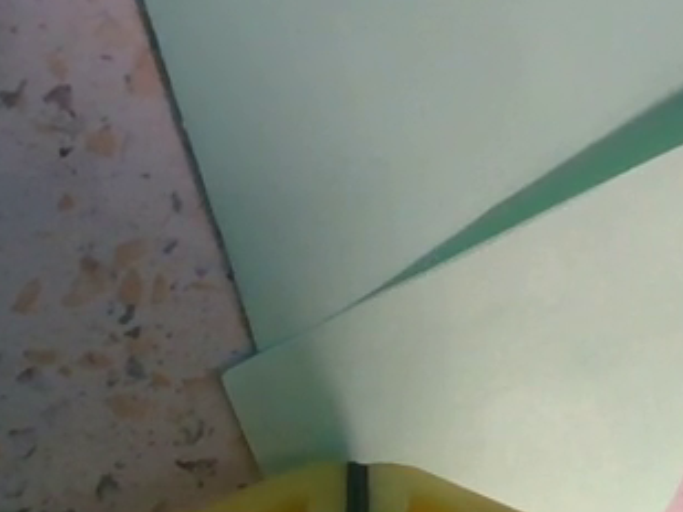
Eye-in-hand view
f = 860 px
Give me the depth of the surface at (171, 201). 7.9 centimeters
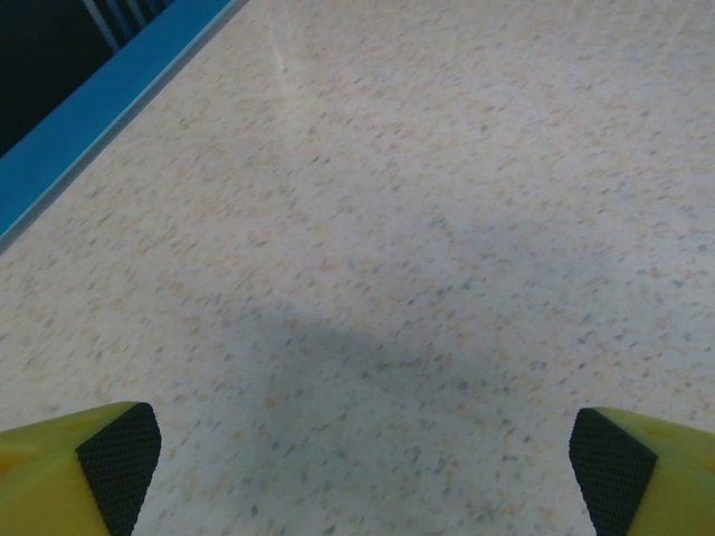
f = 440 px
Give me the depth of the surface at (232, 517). 15.9 centimeters
